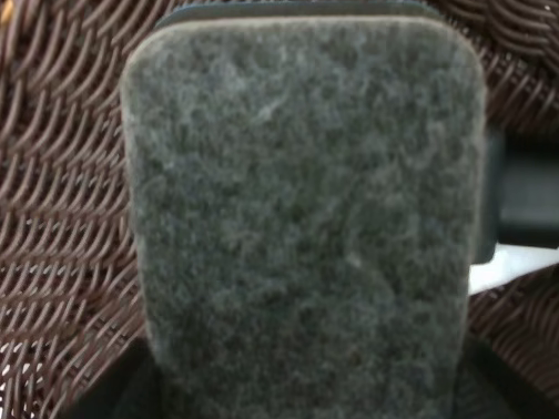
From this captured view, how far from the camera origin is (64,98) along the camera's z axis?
0.19 metres

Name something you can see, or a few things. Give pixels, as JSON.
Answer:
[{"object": "eraser", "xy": [303, 236]}]

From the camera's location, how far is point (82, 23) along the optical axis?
0.577ft

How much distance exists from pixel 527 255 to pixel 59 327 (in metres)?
0.17

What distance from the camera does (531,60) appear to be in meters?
0.19

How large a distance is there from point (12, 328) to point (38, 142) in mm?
81

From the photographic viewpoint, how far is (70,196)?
0.21m

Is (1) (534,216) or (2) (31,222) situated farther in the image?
(2) (31,222)

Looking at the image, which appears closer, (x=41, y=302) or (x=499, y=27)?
(x=499, y=27)

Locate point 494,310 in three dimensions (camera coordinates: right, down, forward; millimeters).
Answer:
(66, 31, 207)

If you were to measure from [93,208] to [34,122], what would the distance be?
0.05 m

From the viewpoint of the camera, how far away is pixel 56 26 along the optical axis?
17.1cm

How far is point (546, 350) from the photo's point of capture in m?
0.18

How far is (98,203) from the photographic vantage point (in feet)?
0.74

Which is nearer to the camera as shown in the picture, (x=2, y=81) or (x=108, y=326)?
(x=2, y=81)

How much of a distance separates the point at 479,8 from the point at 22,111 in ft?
0.42

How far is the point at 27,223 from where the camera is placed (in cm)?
20.9

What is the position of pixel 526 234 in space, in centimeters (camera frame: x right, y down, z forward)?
(5.8, 0.6, 16.0)
